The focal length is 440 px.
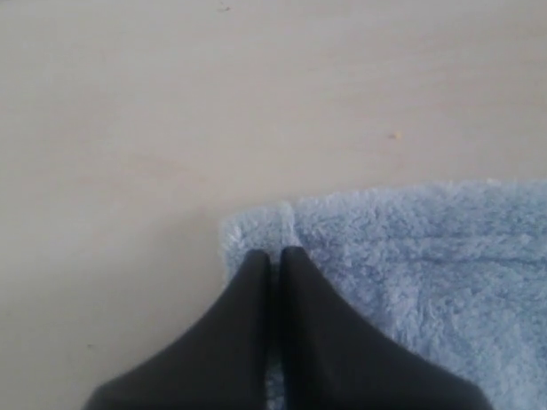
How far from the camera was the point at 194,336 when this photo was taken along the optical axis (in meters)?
0.07

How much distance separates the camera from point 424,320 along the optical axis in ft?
0.38

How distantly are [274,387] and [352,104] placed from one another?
0.09 meters

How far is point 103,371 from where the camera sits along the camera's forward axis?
0.12 m

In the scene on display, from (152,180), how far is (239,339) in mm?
81

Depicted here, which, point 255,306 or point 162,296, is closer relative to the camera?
point 255,306

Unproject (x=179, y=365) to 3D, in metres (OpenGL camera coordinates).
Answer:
(-0.013, -0.023, -0.064)

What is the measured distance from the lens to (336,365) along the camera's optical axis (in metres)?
0.06

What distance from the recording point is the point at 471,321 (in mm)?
115

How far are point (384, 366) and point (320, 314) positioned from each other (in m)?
0.02

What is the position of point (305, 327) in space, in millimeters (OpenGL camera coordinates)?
(6, -21, -78)

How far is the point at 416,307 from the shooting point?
118mm

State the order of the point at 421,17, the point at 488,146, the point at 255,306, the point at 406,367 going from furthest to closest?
the point at 421,17
the point at 488,146
the point at 255,306
the point at 406,367

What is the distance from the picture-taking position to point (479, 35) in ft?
0.48

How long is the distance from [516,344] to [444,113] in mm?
69

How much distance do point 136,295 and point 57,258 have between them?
0.03 m

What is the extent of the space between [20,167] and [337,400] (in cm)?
13.9

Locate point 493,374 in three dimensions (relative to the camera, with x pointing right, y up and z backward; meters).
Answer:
(0.055, -0.042, -0.112)

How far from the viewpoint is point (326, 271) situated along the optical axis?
0.405 feet

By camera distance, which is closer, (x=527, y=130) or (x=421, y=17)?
(x=527, y=130)

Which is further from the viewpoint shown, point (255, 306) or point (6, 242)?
point (6, 242)

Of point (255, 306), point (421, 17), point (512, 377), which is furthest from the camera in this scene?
point (421, 17)

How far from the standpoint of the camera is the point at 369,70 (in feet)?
0.48
